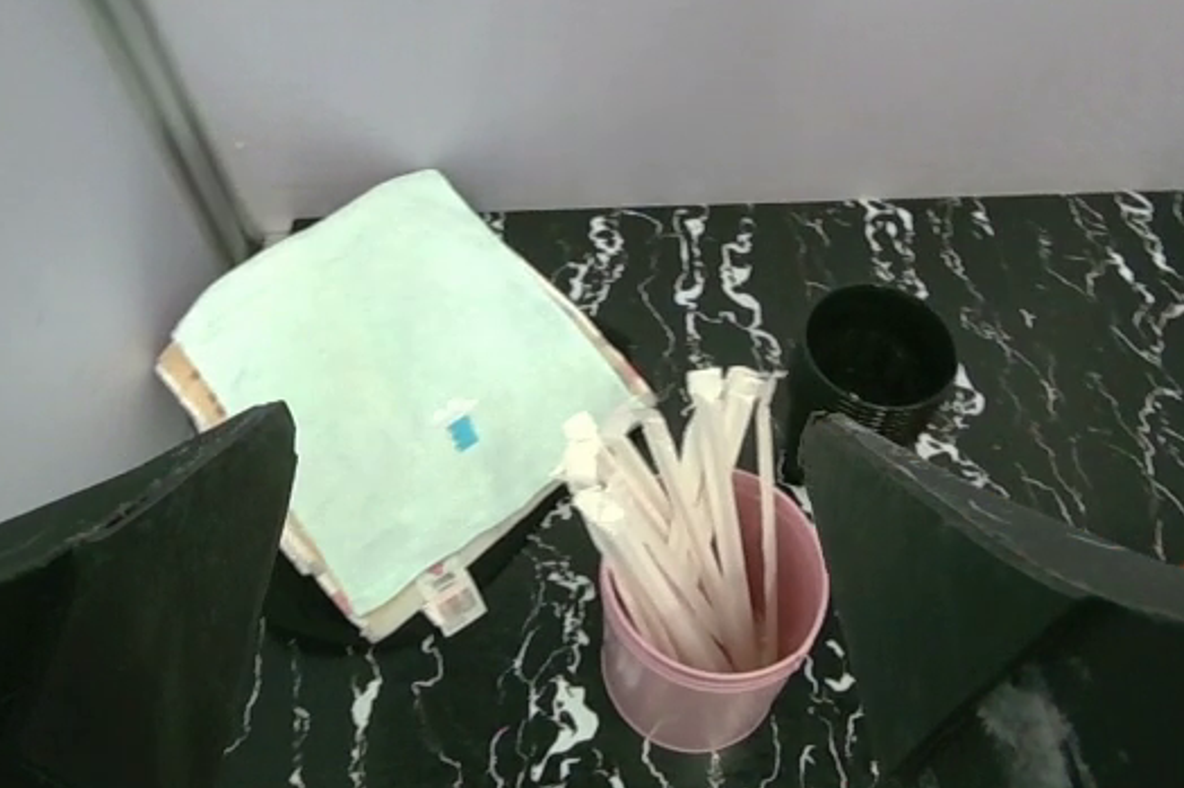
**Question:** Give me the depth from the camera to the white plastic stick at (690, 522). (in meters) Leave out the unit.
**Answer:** 0.435

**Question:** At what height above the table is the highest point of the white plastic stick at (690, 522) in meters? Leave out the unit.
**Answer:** 0.210

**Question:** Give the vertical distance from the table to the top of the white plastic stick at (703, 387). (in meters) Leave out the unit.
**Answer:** 0.226

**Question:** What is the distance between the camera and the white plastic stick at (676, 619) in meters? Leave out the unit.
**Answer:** 0.436

